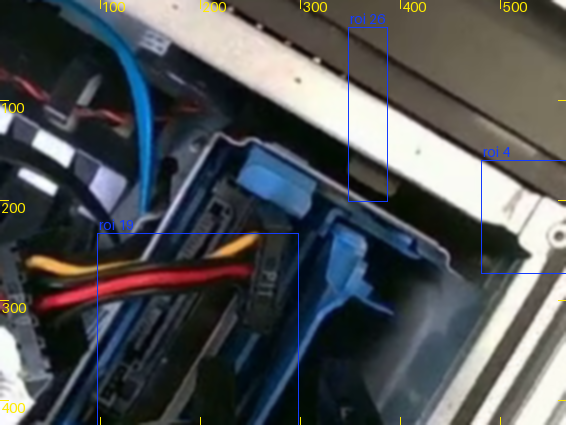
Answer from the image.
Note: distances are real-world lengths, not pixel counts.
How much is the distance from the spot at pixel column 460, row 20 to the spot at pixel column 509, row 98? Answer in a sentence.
The actual distance between the spot at pixel column 460, row 20 and the spot at pixel column 509, row 98 is close to 18mm.
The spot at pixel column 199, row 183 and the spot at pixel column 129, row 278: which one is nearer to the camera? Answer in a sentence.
Between the spot at pixel column 129, row 278 and the spot at pixel column 199, row 183, the nearer to the camera turns out to be the spot at pixel column 129, row 278.
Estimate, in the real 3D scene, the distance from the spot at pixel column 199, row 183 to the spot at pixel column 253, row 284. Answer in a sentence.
The real-world distance between the spot at pixel column 199, row 183 and the spot at pixel column 253, row 284 is approximately 29mm.
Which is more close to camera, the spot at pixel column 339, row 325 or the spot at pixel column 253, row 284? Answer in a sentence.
The nearer to the camera, of the spot at pixel column 339, row 325 and the spot at pixel column 253, row 284, is the spot at pixel column 253, row 284.
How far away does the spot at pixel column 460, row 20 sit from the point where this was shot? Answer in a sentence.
The z-distance from the camera to the spot at pixel column 460, row 20 is 157mm.
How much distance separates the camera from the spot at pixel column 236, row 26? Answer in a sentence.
Measured from the camera, the spot at pixel column 236, row 26 is 154mm away.
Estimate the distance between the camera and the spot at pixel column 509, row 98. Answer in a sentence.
From where the picture was taken, the spot at pixel column 509, row 98 is about 159mm away.
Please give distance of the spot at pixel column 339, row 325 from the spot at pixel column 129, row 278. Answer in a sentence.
The spot at pixel column 339, row 325 and the spot at pixel column 129, row 278 are 94mm apart.
